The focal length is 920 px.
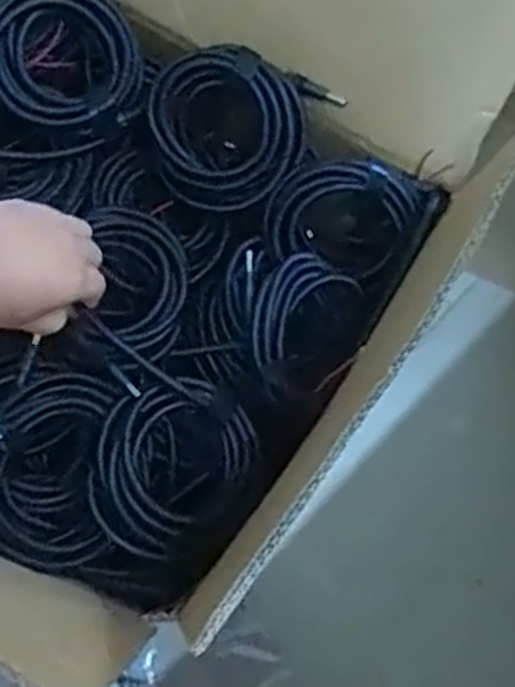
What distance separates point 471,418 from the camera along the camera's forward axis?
1.037 m

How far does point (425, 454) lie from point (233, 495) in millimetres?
443

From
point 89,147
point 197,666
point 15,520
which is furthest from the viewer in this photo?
point 197,666

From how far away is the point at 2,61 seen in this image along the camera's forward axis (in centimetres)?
64.9

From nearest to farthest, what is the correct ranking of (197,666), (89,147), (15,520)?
(15,520) < (89,147) < (197,666)

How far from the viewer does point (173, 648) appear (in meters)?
0.971

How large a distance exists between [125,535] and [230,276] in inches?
7.76

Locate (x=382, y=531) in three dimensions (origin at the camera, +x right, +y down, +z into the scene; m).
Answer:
(0.135, 0.202, 1.021)

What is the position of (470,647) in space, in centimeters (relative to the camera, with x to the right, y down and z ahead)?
(21.9, 31.2, 98.5)

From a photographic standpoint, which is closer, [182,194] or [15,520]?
[15,520]

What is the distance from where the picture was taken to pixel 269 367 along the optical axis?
64.5cm

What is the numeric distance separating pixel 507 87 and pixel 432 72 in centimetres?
5.4

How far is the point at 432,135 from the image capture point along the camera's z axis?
0.675m

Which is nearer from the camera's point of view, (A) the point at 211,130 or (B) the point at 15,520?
(B) the point at 15,520

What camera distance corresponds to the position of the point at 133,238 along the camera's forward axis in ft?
2.256

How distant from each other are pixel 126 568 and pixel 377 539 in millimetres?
437

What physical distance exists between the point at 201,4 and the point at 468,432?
0.567 metres

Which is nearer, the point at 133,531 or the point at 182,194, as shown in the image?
the point at 133,531

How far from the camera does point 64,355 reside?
64.1 cm

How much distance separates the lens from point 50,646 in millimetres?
491

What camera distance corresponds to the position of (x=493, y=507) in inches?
40.39

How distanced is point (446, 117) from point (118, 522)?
369 mm

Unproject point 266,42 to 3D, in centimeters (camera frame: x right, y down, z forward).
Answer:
(0.7, -22.9, 68.8)
